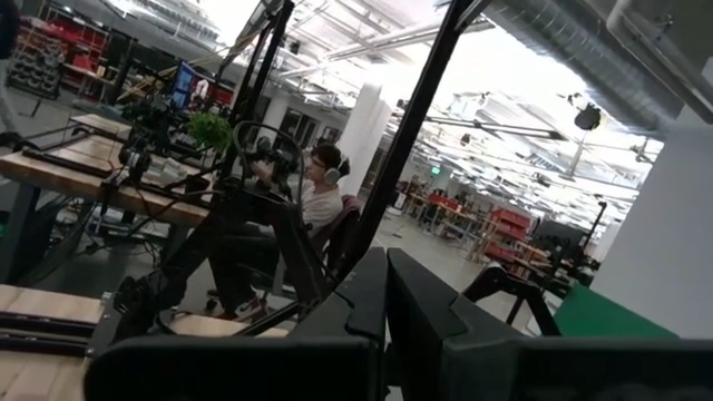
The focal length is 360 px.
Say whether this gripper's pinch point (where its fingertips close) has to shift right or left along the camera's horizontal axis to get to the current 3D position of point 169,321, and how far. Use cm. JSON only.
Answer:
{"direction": "left", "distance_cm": 40.4}

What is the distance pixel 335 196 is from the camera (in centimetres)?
222.2

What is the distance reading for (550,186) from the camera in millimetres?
4577

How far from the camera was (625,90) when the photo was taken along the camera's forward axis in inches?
120.60

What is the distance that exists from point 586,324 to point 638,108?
1.99 m

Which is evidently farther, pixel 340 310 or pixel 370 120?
pixel 370 120

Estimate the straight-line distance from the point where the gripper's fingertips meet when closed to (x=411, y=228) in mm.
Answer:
5389

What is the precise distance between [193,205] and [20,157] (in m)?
0.65

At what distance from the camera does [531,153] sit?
15.540 feet

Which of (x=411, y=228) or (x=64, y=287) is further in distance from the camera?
(x=411, y=228)

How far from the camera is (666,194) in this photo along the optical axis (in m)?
2.96

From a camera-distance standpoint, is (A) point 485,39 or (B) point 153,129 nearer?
(B) point 153,129

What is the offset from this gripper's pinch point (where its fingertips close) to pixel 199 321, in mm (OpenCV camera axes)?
(-384, 258, 736)

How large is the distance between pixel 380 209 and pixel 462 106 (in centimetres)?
484.2

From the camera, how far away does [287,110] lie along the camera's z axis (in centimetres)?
541.7

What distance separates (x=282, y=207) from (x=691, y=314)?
10.359 ft

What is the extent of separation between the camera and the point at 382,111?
15.940 ft

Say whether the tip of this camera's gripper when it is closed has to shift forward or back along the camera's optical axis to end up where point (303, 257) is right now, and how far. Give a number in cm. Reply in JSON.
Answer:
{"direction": "forward", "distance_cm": 48.2}

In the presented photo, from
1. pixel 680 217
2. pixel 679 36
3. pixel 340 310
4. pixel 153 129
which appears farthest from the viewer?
pixel 680 217

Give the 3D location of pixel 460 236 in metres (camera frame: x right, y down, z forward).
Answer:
(1.457, 0.473, 5.173)

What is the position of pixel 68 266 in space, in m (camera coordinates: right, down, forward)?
(-1.686, 0.367, 2.074)

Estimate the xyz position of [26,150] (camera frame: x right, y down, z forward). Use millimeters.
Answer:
(-1389, -220, 1492)

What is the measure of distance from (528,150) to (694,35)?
7.700ft

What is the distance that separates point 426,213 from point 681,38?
3.45 meters

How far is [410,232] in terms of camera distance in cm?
541.0

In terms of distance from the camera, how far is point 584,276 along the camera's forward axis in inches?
138.82

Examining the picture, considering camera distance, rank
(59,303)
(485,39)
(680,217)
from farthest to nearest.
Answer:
(485,39) → (680,217) → (59,303)
